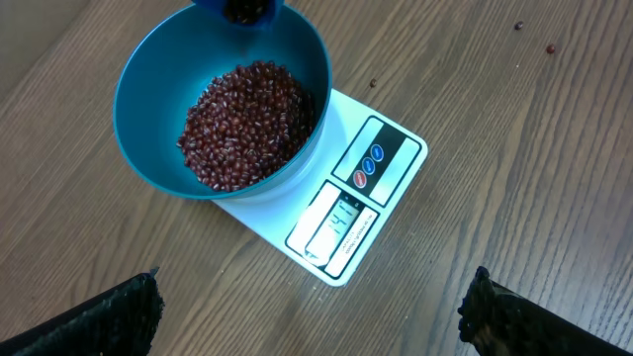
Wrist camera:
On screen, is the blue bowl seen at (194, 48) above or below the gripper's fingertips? above
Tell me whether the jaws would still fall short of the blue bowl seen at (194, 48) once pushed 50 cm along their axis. no
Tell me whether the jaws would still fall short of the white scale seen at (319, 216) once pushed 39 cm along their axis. no
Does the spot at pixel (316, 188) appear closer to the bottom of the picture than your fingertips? no
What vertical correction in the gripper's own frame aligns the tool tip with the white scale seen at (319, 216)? 7.9 cm down
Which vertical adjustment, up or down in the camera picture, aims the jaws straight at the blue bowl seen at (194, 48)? up
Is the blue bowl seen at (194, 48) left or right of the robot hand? left
